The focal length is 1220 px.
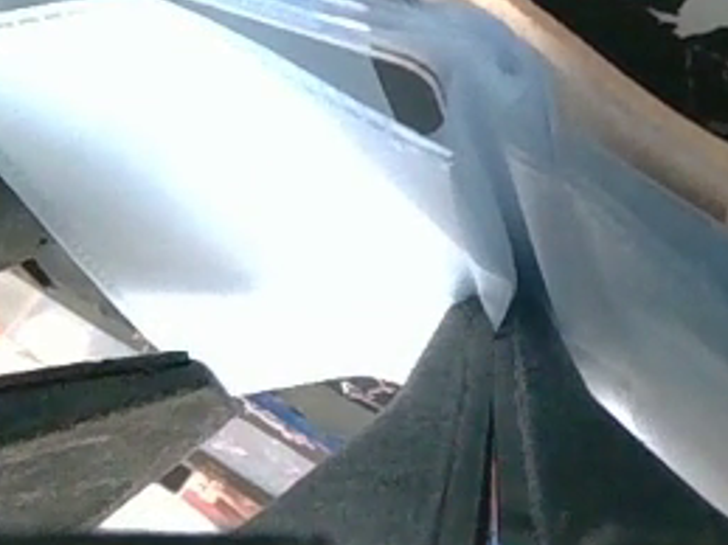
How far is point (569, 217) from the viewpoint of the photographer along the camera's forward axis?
0.335 ft

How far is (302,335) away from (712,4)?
0.086m

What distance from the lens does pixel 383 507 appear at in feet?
0.274

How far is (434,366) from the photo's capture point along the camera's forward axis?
0.116 meters

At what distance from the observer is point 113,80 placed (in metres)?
0.122

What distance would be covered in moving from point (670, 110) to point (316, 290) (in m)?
0.067

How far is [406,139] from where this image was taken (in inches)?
4.26

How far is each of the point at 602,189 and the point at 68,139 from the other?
0.063 m

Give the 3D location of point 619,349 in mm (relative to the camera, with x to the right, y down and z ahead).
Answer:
(24, 7, 114)

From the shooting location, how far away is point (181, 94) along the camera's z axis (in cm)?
12.0

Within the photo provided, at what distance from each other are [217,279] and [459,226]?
4.2 centimetres

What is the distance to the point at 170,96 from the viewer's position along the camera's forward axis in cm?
12.1

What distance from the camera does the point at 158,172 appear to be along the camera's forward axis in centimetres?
13.3

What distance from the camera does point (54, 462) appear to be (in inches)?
5.24

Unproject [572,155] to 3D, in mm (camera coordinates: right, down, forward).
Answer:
(16, -9, 94)

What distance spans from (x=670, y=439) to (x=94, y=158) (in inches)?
2.65

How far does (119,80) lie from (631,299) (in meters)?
0.054

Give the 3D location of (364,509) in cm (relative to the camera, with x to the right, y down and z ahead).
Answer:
(0.0, 1.5, 8.3)
